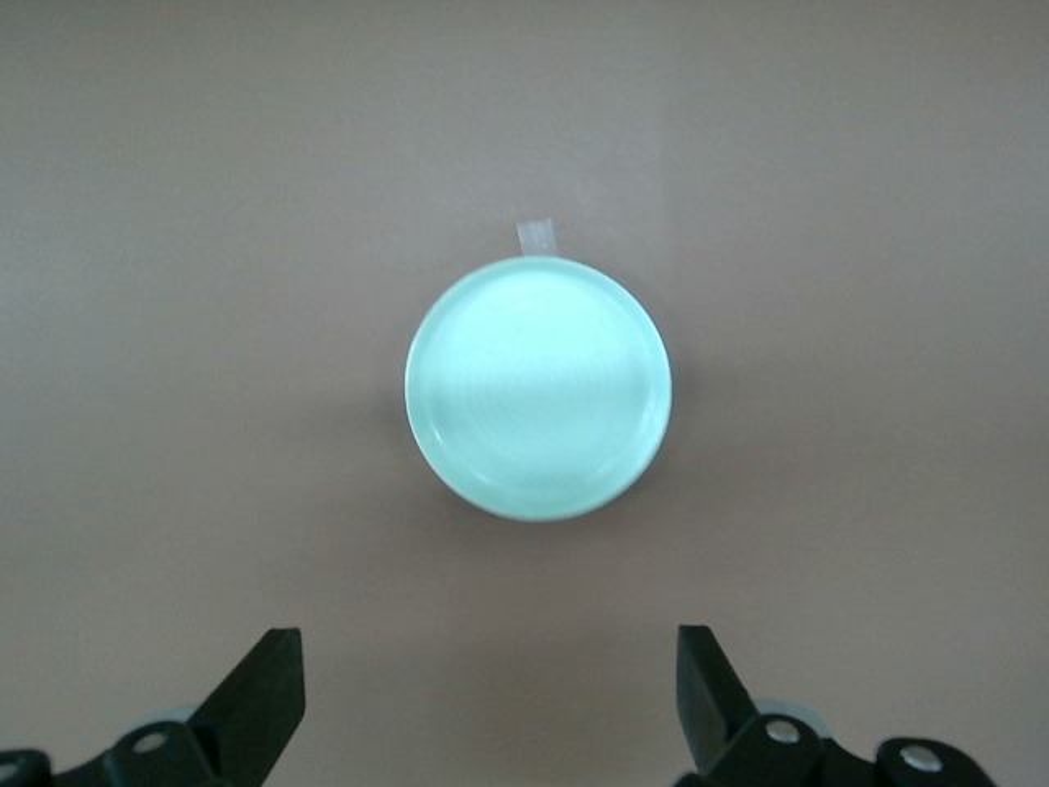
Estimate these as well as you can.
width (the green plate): 18.6 centimetres
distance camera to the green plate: 45.0 centimetres
